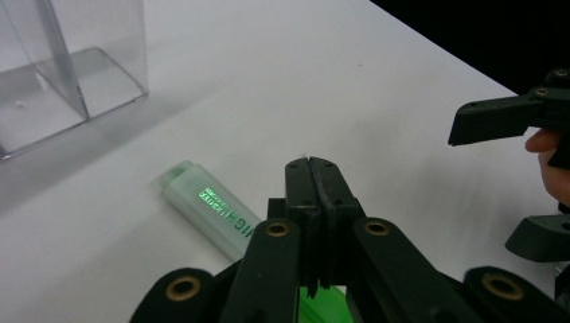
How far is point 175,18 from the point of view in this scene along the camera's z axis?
252 mm

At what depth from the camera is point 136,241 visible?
0.142 metres

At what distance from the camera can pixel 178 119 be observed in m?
0.191

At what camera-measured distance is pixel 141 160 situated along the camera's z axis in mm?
167

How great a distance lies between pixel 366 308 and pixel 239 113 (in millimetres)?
168

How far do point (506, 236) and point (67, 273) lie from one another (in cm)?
27.8

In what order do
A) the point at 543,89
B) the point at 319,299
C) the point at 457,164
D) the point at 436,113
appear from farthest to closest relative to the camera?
the point at 436,113 → the point at 457,164 → the point at 543,89 → the point at 319,299

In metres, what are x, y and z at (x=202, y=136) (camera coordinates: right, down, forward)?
(-0.053, -0.016, 0.189)

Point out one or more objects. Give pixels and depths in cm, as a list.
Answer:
- green translucent plastic highlighter (215, 213): 14.6 cm

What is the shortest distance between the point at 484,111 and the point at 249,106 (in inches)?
5.80

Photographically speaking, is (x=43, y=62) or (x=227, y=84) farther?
(x=227, y=84)

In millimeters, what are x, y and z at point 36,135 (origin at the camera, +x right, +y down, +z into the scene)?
(-134, -14, 156)

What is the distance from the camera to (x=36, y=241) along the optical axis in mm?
129

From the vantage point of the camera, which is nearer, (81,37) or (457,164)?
(81,37)

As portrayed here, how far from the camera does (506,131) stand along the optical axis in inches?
6.34

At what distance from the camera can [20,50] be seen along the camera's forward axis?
0.177 m

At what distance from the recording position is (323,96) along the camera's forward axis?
0.250 meters

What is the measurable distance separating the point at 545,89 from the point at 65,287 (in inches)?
10.01
